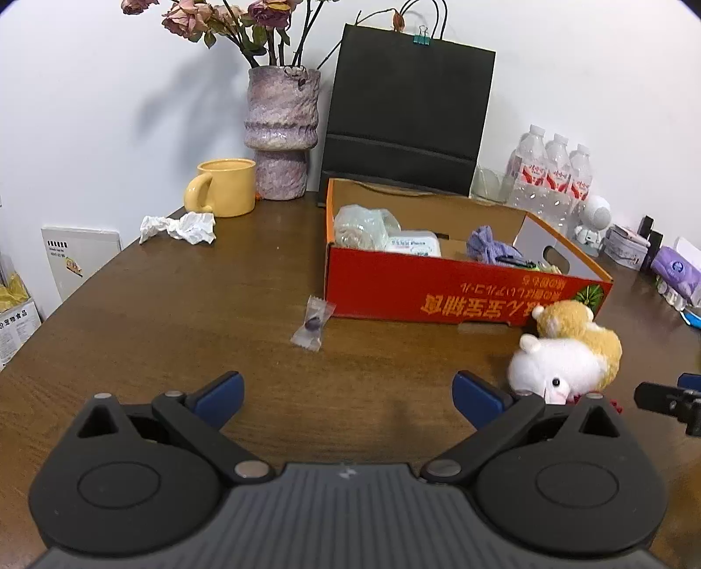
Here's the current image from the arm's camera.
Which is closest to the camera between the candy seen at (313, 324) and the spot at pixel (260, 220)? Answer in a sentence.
The candy seen at (313, 324) is closest.
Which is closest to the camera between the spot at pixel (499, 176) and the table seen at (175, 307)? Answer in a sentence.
The table seen at (175, 307) is closest.
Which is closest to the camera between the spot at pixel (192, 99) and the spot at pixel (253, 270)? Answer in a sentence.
The spot at pixel (253, 270) is closest.
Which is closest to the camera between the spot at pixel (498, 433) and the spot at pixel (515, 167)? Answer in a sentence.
The spot at pixel (498, 433) is closest.
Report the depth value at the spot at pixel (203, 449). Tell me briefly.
Maybe 6.4 cm.
